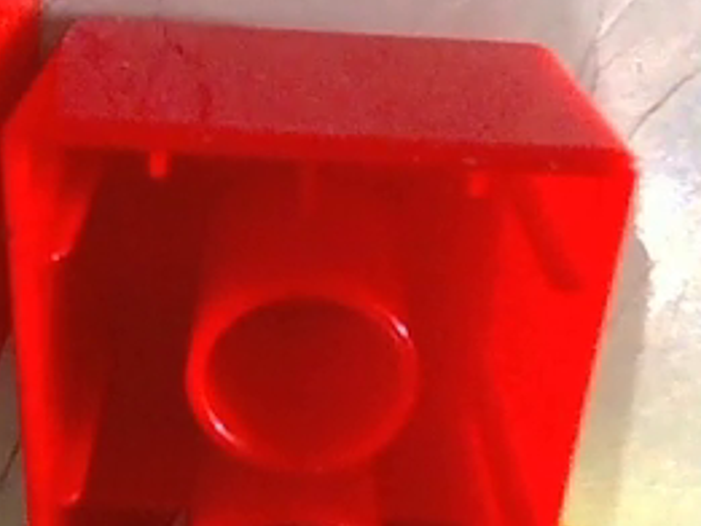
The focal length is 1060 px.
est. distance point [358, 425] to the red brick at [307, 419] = 3 mm
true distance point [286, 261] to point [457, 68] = 17 mm
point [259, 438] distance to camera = 63 mm
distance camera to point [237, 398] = 64 mm
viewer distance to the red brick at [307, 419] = 64 mm
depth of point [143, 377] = 71 mm
